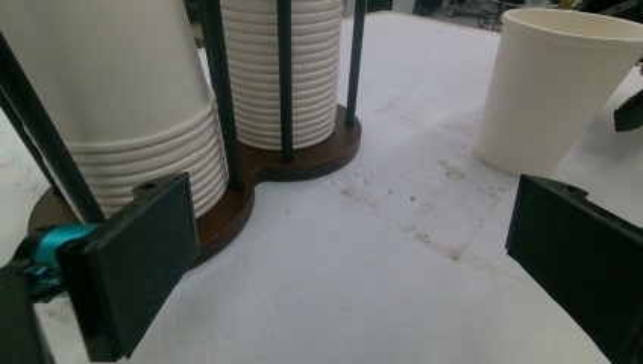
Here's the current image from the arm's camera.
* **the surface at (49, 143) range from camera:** 101 millimeters
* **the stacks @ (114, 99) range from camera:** 115 millimeters
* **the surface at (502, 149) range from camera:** 215 millimeters
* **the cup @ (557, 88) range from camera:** 176 millimeters
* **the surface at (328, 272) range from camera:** 152 millimeters
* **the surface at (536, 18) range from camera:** 209 millimeters
